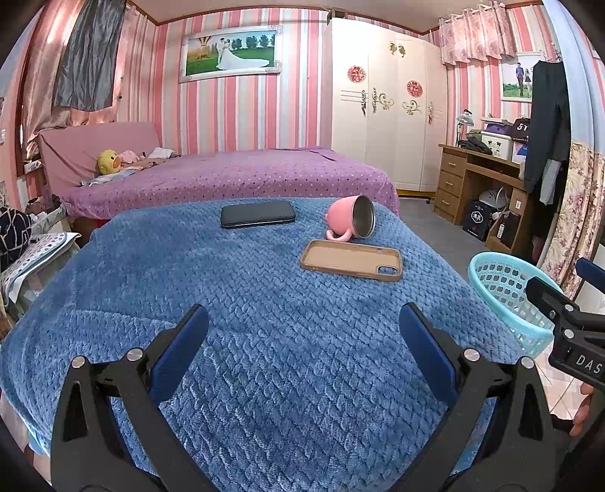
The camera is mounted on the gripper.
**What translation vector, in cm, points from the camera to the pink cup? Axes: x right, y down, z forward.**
(8.1, -4.0, 37.7)

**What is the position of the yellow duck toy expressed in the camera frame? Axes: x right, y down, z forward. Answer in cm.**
(-157.3, -63.5, 135.0)

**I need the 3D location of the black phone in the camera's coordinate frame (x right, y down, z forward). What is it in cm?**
(-5.5, -6.3, 48.7)

